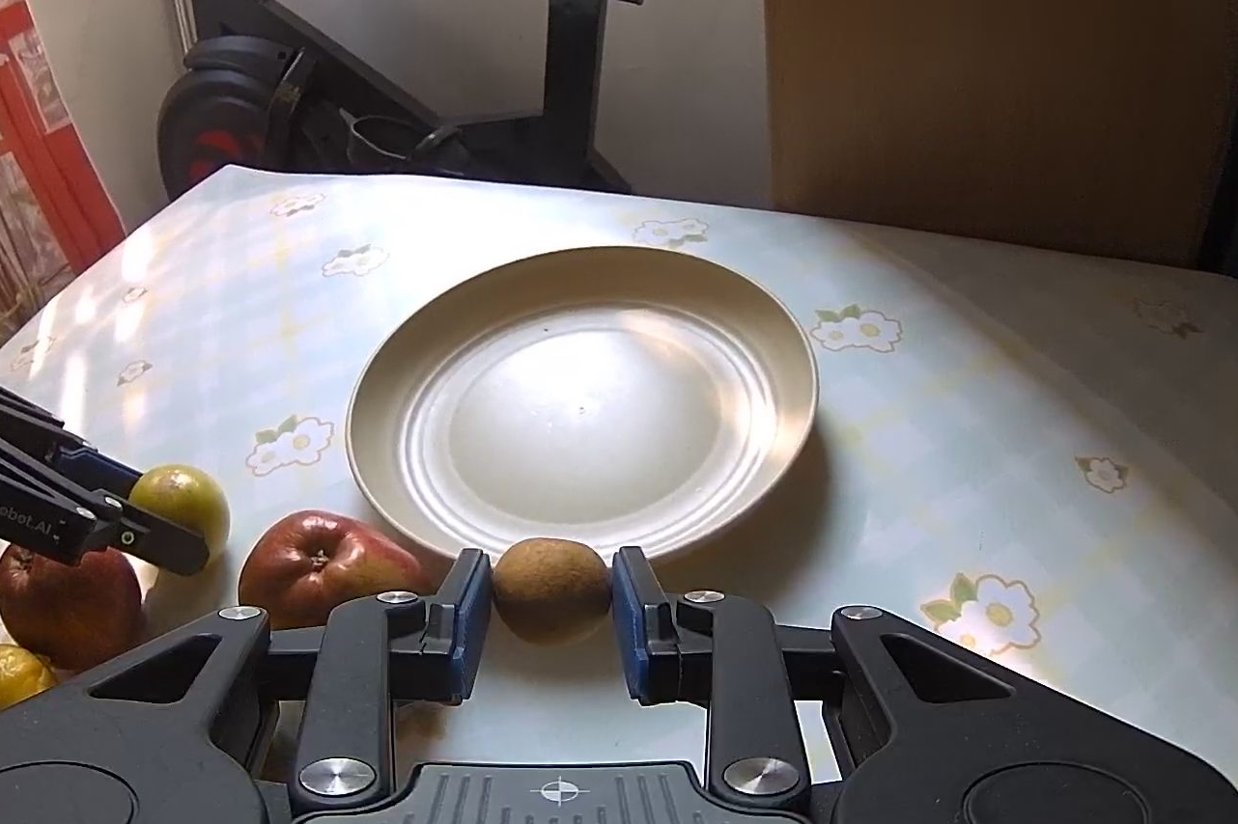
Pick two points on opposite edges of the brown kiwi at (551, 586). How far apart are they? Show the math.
True size ≈ 1.9 cm
Edges: (546, 538), (558, 636)
Apparent size = √((558 - 546)² + (636 - 538)²) = 99 px
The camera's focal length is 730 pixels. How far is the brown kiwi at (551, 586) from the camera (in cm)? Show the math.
Distance from the camera = focal length × true size / apparent size = 730 × 1.9 / 99 = 14.0 cm
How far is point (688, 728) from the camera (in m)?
0.206
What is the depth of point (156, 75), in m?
1.165
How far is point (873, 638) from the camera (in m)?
0.082
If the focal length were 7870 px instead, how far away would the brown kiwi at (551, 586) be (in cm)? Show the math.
Distance from the camera = focal length × true size / apparent size = 7870 × 1.9 / 99 = 151.0 cm
